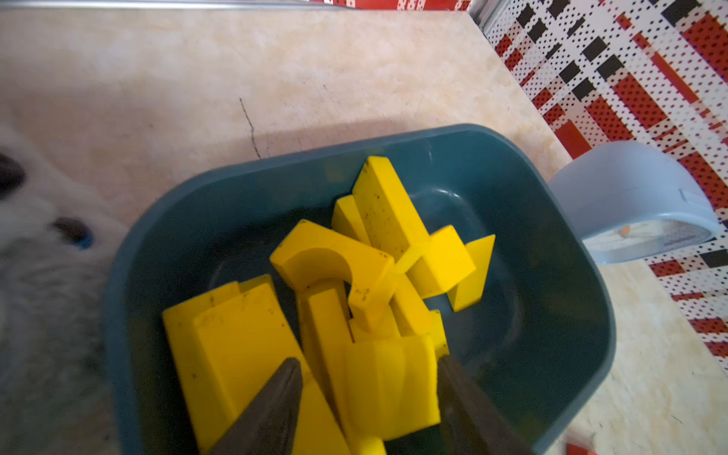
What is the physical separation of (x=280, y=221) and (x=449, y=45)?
0.326 metres

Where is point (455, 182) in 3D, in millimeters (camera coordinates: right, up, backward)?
(78, 35, -226)

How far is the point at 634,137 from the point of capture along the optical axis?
343 mm

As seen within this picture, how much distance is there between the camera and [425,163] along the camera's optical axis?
191 mm

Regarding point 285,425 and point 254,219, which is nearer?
point 285,425

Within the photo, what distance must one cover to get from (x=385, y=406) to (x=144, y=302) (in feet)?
0.325

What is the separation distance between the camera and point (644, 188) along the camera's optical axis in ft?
0.613

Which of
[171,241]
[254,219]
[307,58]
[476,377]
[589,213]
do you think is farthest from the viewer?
[307,58]

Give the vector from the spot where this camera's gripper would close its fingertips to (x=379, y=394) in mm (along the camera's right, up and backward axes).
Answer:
(4, -12, -4)

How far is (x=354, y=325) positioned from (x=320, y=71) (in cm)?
22.6

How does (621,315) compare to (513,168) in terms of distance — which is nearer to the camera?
(513,168)

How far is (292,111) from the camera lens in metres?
0.220

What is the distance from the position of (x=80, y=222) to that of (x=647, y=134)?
54.1cm

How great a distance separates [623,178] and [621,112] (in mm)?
238

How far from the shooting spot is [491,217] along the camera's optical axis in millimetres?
223

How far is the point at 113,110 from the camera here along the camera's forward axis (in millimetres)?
173

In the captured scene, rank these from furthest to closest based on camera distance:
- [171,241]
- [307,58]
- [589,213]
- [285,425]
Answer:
[307,58] > [589,213] > [171,241] > [285,425]

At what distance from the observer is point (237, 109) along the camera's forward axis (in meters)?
0.204

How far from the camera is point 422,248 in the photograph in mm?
134

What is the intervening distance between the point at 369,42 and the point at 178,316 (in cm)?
30.3

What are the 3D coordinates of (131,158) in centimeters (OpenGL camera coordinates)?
(-15.4, 4.0, -16.6)

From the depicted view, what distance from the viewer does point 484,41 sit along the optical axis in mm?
372

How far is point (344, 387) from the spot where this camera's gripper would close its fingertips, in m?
0.029

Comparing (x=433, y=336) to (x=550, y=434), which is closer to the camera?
(x=550, y=434)

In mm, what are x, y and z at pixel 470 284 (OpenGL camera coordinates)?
(77, -42, -190)

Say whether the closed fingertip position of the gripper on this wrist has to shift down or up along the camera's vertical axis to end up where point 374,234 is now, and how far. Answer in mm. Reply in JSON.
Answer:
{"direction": "up", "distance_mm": 45}

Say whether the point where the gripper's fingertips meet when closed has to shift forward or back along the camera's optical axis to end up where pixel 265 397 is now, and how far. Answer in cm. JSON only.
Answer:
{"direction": "back", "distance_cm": 2.3}
